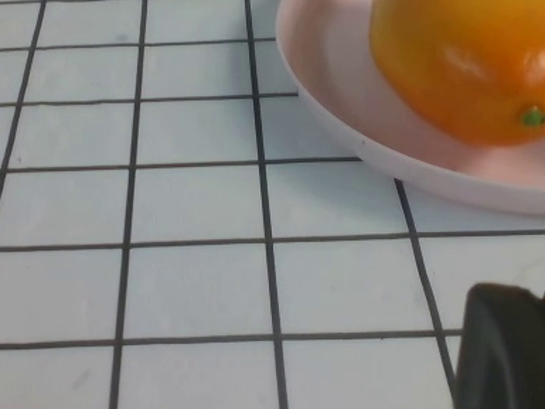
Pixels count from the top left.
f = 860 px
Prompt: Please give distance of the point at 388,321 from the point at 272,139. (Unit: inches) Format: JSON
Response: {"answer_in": 3.7}

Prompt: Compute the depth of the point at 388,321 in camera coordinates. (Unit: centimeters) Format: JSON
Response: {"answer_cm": 27.1}

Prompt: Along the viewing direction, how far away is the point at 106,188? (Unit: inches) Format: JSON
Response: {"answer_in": 12.3}

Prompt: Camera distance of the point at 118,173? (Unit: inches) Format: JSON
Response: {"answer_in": 12.5}

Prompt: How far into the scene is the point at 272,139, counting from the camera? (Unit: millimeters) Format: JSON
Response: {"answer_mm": 333}

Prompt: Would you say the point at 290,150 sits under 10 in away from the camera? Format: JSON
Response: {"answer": false}

